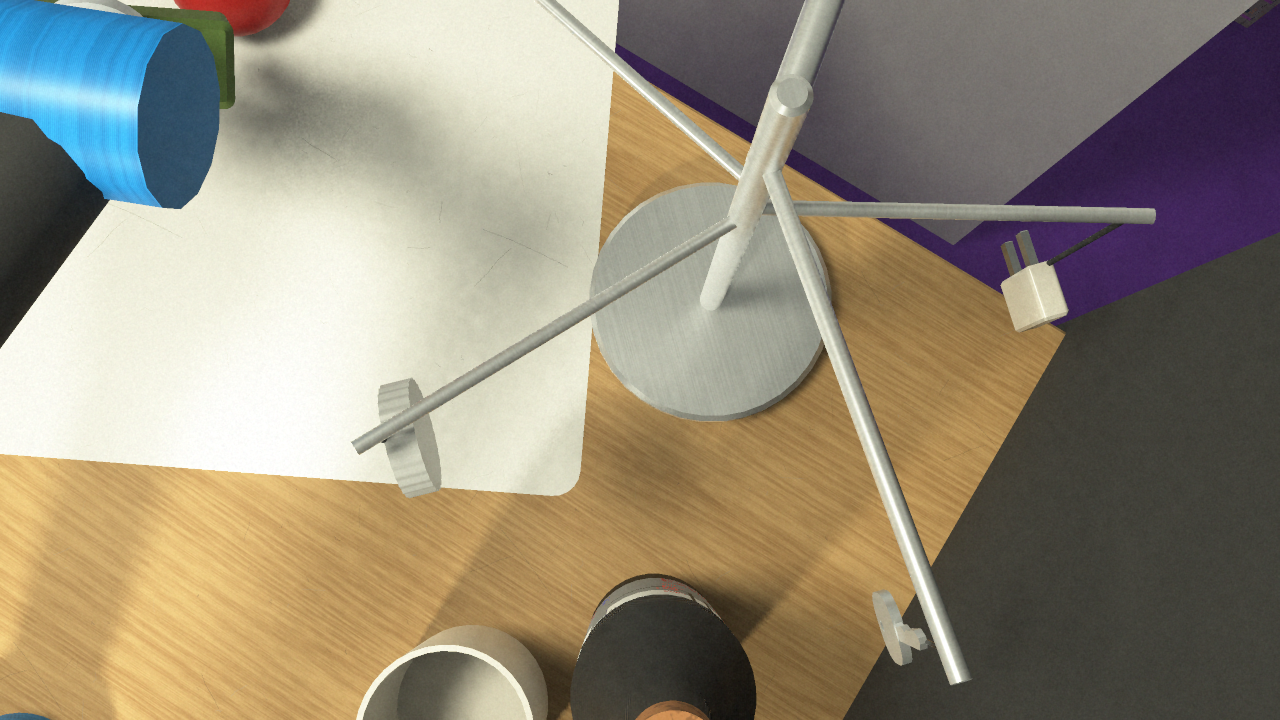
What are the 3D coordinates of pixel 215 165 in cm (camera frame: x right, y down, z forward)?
(-25.6, -11.7, 67.0)

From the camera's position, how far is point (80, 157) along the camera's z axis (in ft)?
1.162

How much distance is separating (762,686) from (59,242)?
43.8 centimetres

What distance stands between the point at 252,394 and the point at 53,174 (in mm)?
314

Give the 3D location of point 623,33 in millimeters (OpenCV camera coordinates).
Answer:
(-22, -438, 1490)

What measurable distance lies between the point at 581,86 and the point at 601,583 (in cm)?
29.9

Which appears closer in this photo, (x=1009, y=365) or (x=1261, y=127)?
(x=1009, y=365)

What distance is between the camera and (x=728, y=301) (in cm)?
64.8

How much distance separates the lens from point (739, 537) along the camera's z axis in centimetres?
64.4

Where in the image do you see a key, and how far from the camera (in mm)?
(895,629), 370 mm

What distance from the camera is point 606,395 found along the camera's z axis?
655mm

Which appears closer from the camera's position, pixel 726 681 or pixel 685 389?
pixel 726 681

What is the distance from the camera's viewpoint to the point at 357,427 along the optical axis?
2.135ft

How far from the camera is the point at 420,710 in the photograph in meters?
0.626

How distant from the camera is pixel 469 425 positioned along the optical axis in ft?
2.137

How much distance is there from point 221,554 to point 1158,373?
0.505 meters

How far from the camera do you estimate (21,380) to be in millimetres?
652

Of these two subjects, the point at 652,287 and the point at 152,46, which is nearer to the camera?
the point at 152,46
